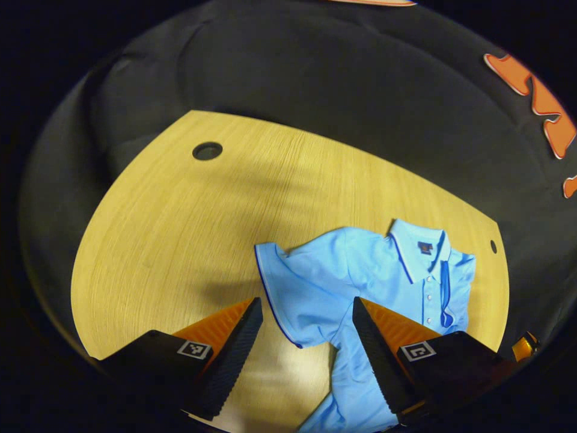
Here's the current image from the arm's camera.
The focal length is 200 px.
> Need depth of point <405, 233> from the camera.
285 mm.
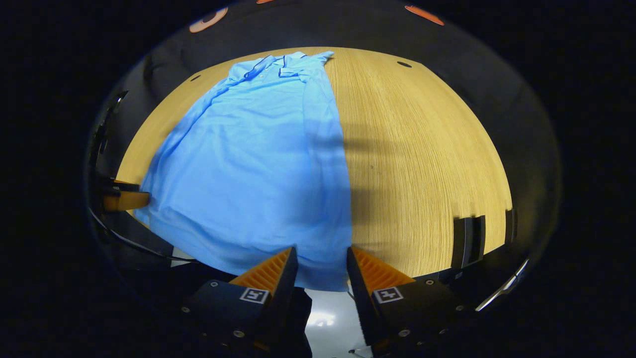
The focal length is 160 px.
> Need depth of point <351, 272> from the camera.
108 mm.
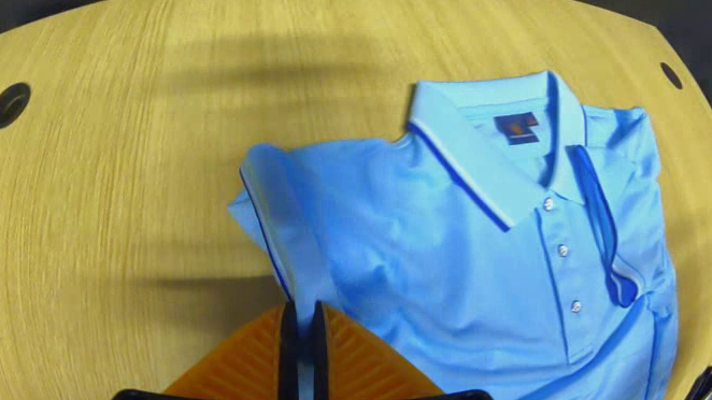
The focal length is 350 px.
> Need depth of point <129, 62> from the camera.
224 mm.
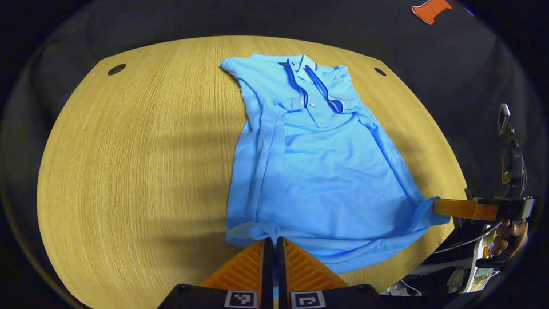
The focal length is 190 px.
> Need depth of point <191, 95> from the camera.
301 mm.
